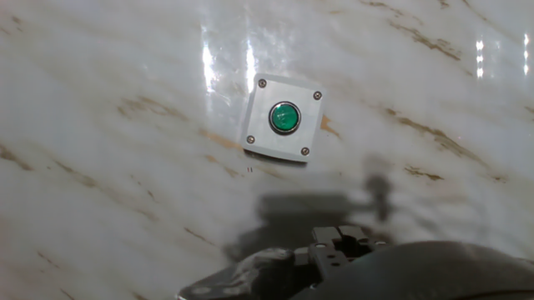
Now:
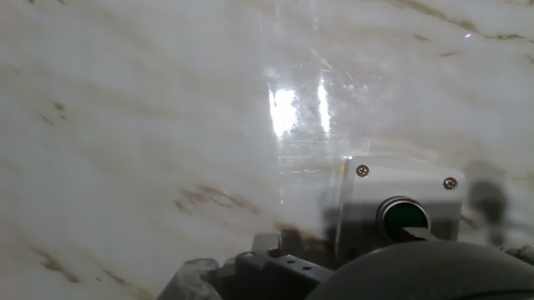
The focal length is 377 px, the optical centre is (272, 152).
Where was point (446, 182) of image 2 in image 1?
[315, 95]
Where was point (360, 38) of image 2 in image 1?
out of view
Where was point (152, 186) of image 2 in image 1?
[98, 94]
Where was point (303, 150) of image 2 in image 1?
[224, 74]
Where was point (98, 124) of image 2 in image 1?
[52, 38]
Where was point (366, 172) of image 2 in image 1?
[265, 85]
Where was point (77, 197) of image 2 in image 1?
[30, 98]
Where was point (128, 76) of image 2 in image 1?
out of view
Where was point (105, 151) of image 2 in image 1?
[58, 61]
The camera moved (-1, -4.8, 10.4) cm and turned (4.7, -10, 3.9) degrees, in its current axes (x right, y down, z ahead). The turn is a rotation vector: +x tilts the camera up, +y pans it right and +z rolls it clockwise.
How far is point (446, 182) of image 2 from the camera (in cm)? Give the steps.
In image 1: (315, 95)
Lens distortion: small
Without the rotation = (315, 95) rotated by (-4.7, 10, -3.9) degrees = (380, 120)
Shift in x = 380 - 446 = -66 px
Pixels from centre = 380 - 272 = 108 px
Depth = (focal length * move right - pixels from centre * move ahead) / shift = (377 * (-1) - 108 * 10.4) / (-66) = (-377 - 1123.2) / (-66) = -1500.2 / (-66) = 22.7 cm
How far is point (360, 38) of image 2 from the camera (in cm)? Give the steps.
In image 1: out of view, so can't triangulate
Estimated depth ~ 31.5 cm
